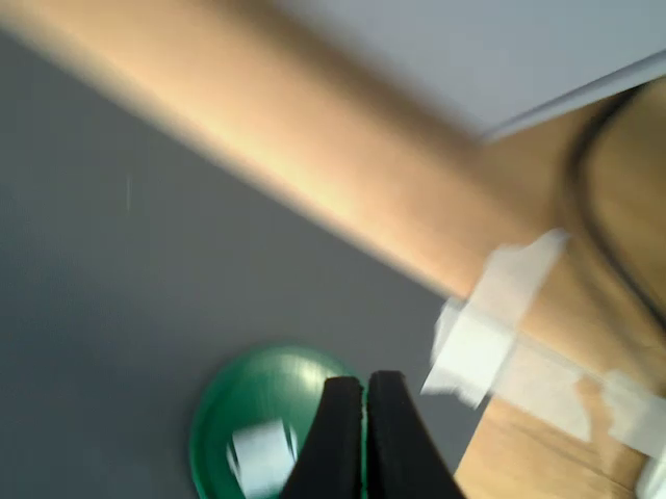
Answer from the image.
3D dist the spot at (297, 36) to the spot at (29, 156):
11.7 centimeters.
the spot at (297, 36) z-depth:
26.9 centimeters.
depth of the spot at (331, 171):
27.4 centimeters.
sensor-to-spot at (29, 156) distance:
24.0 centimeters.
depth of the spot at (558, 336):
30.1 centimeters.
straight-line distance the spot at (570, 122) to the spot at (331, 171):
11.6 centimeters.
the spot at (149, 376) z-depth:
25.2 centimeters.
